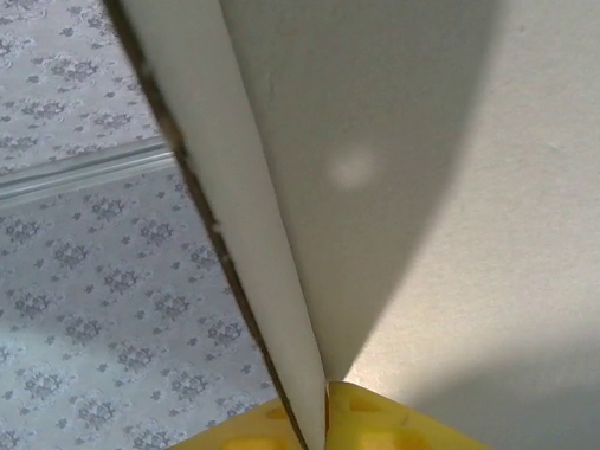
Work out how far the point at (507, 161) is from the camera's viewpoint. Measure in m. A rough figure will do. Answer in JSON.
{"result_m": 0.09}
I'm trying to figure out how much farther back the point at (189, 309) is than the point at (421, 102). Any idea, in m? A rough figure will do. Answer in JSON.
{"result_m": 0.60}
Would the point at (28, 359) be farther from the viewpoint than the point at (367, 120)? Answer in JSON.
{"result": true}
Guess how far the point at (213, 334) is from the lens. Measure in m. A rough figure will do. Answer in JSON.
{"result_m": 0.67}
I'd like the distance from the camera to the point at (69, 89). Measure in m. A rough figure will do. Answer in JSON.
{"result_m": 0.57}
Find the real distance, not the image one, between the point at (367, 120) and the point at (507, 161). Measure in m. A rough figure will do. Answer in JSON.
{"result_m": 0.03}
